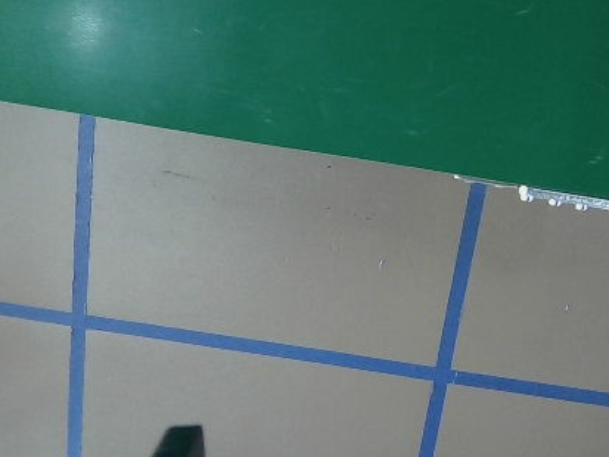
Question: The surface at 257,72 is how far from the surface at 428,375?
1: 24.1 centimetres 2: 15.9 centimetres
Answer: 1

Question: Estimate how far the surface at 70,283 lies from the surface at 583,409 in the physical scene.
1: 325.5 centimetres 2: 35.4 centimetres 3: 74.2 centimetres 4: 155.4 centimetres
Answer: 2

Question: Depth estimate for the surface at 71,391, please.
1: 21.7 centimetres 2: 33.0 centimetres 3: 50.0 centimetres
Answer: 3

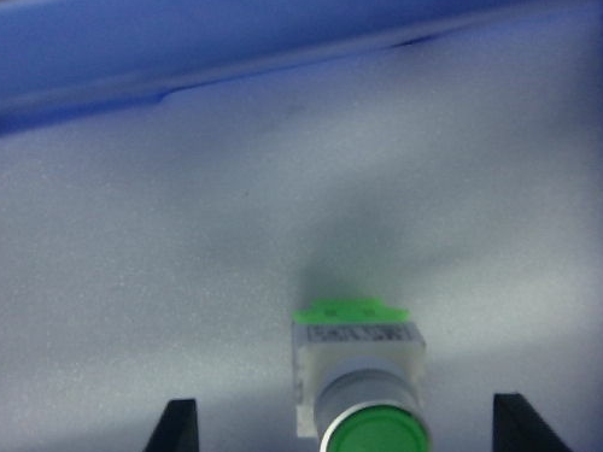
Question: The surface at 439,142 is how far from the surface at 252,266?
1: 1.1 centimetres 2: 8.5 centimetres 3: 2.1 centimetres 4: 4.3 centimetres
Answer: 2

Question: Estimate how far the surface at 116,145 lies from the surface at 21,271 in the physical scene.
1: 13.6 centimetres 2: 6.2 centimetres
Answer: 2

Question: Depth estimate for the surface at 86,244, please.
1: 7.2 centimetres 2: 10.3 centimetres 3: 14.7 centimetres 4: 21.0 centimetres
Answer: 4

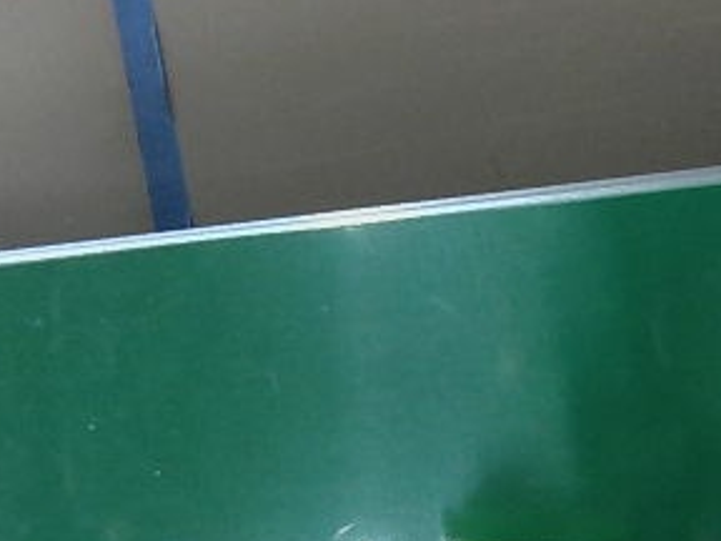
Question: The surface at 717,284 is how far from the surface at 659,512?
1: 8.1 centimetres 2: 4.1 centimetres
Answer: 2

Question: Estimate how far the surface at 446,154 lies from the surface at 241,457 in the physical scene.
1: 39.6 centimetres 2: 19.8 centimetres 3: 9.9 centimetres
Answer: 3

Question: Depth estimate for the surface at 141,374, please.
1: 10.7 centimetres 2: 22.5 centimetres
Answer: 2

